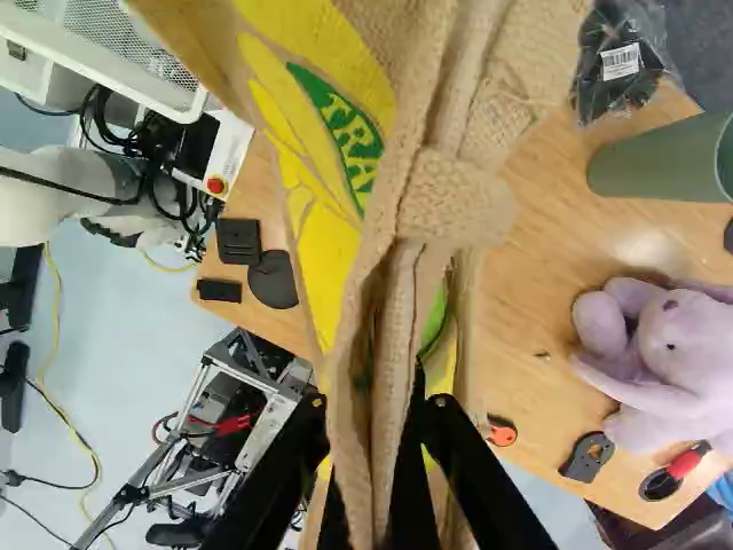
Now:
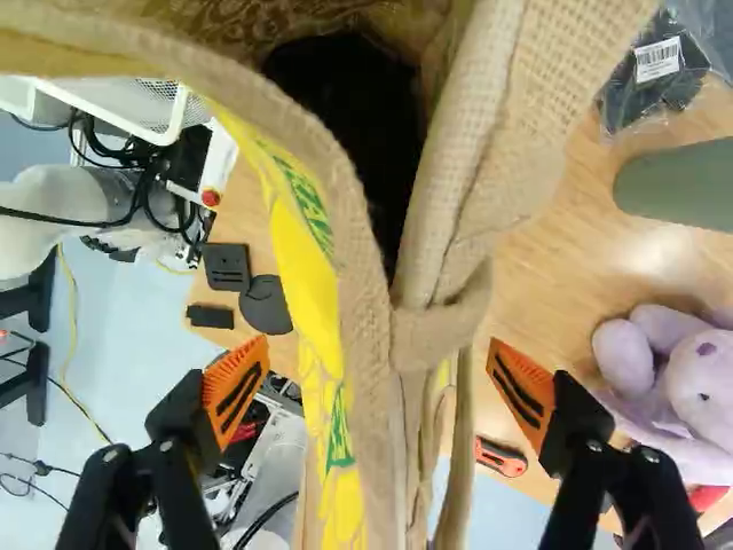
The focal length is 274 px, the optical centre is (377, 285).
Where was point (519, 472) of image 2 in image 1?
[510, 441]
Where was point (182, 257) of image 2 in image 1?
[181, 247]
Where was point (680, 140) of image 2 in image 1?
[642, 132]
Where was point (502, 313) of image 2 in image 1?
[496, 287]
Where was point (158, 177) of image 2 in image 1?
[162, 166]
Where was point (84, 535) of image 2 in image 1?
on the gripper
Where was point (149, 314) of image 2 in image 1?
[137, 312]
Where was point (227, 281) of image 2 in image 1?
[237, 255]
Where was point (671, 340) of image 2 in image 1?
[640, 305]
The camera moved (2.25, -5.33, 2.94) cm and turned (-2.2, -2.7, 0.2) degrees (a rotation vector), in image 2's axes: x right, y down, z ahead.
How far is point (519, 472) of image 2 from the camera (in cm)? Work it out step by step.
In image 1: (510, 441)
Lens distortion: small
With the camera's turn undone = (510, 441) rotated by (2.2, 2.7, -0.2) degrees = (524, 430)
Parallax in y = 430 - 472 = -42 px
Pixels from centre = 430 - 285 = 145 px
Depth = (focal length · move down - pixels from centre · move ahead) / parallax = (274 · (-5.33) - 145 · 2.94) / (-42) = (-1460.42 - 426.3) / (-42) = -1886.72 / (-42) = 44.9 cm
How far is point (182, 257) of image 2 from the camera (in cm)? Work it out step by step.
In image 1: (181, 247)
Lens distortion: small
With the camera's turn undone = (181, 247) rotated by (2.2, 2.7, -0.2) degrees = (199, 238)
Parallax in y = 238 - 257 = -19 px
Pixels from centre = 238 - 285 = -47 px
Depth = (focal length · move down - pixels from centre · move ahead) / parallax = (274 · (-5.33) - (-47) · 2.94) / (-19) = (-1460.42 - (-138.18)) / (-19) = -1322.24 / (-19) = 69.6 cm
